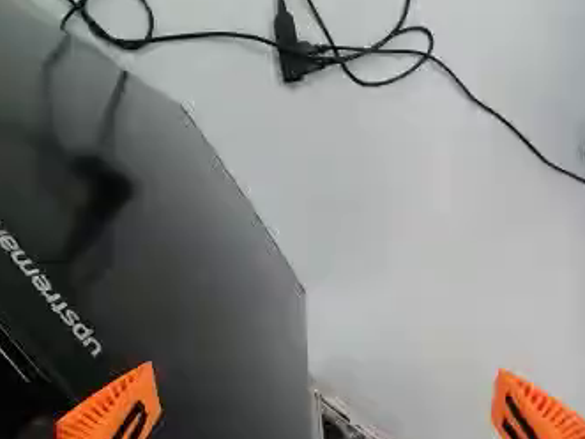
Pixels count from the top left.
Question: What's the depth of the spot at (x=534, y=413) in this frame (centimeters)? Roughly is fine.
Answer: 13

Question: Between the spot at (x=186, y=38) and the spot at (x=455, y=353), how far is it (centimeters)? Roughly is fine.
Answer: 90

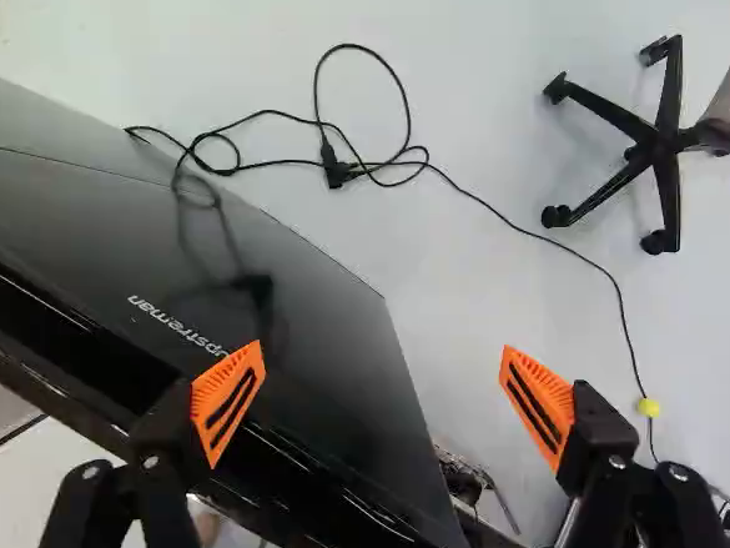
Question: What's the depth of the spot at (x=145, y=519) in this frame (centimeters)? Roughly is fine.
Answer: 9

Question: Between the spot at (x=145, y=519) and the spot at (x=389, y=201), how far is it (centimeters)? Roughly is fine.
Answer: 90

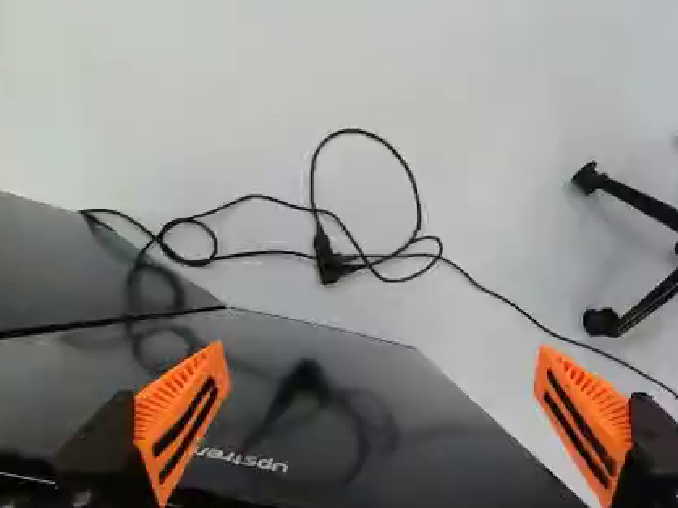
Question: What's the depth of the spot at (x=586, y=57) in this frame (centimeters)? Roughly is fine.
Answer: 101

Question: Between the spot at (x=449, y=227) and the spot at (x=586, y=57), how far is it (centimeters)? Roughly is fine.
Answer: 62

